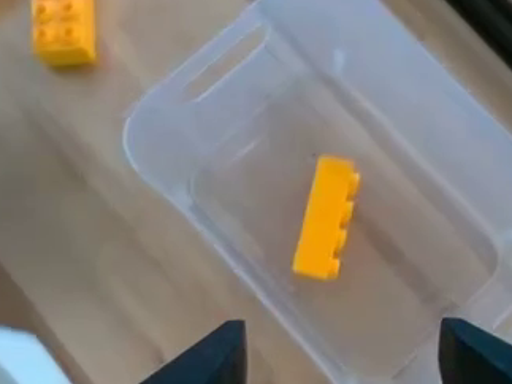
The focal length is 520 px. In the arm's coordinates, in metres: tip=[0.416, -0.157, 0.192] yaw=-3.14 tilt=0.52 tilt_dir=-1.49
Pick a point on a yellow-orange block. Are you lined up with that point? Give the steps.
Yellow-orange block: at (338, 180)
Spot straight below the gripper: (330, 337)
Gap right in the image ≈ 0.004 m
Gap up in the image ≈ 0.085 m
Image right, in the arm's axes = (cos(yaw), sin(yaw)) = (cos(-3.14), sin(-3.14)) = (-1.000, -0.002)
Image up, in the arm's axes = (-sin(yaw), cos(yaw)) = (0.002, -1.000)
Move = gap right * image right + gap up * image up = 0.004 * (-1.000, -0.002) + 0.085 * (0.002, -1.000) = (-0.004, -0.085) m
Goal = tip + move = (0.416, -0.157) + (-0.004, -0.085) = (0.412, -0.242) m
Distance to move = sqrt((-0.004)^2 + (-0.085)^2) = 0.085 m
Lined up (within 0.02 m)? 0.085 >= 0.02, so no
